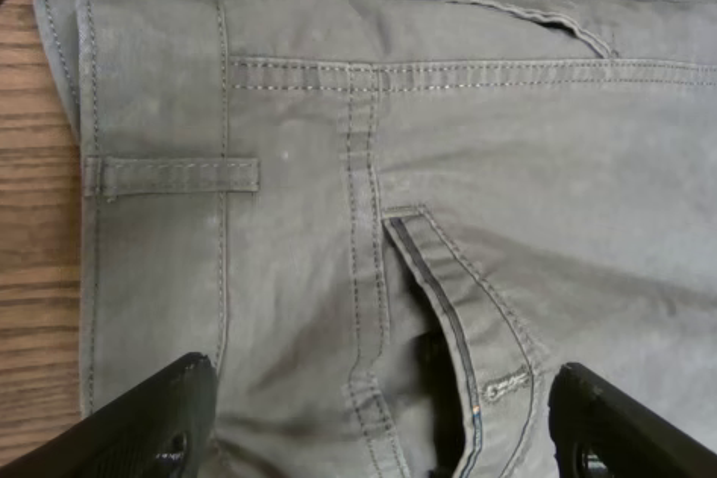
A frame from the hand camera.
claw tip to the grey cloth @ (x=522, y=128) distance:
16.0 cm
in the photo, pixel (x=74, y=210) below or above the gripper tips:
above
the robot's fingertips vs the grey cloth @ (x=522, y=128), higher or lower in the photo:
lower
